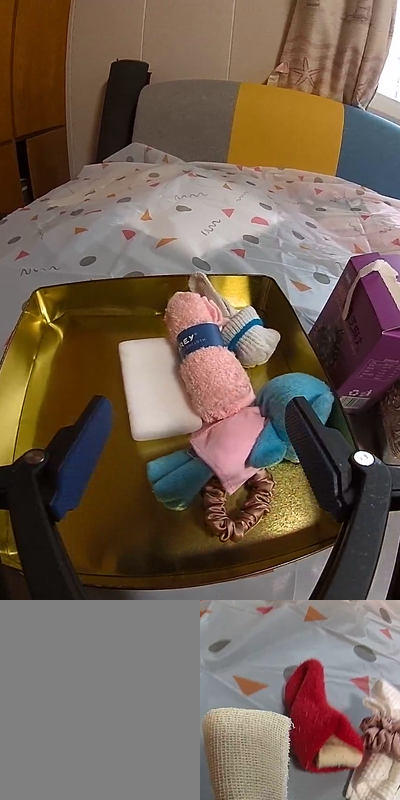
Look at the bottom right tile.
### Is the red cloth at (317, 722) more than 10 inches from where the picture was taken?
No.

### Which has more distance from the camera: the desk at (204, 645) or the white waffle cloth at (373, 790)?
desk

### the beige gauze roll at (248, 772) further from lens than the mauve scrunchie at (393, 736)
No.

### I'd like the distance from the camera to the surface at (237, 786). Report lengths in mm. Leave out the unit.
83

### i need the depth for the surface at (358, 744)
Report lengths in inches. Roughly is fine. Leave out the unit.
6

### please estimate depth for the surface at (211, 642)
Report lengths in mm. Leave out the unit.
236

